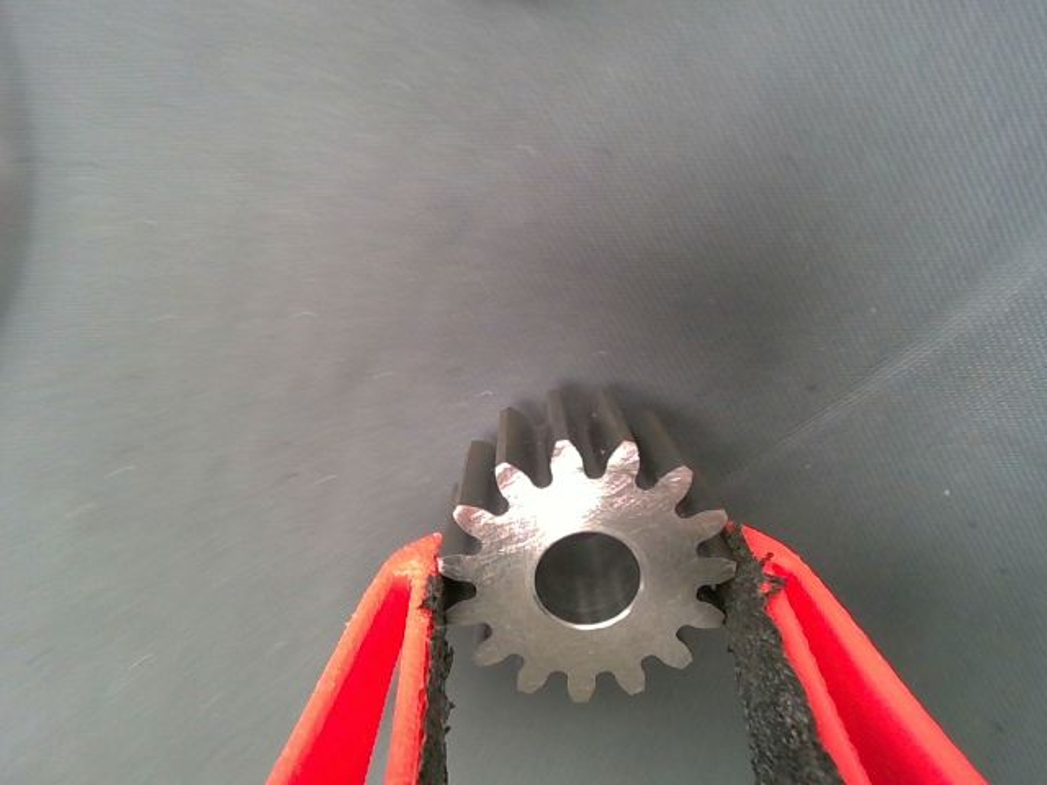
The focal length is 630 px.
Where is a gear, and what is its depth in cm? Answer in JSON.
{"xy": [586, 571], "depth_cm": 9.4}
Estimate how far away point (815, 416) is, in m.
0.117
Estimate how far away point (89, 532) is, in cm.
12.6
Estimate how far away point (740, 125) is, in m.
0.103
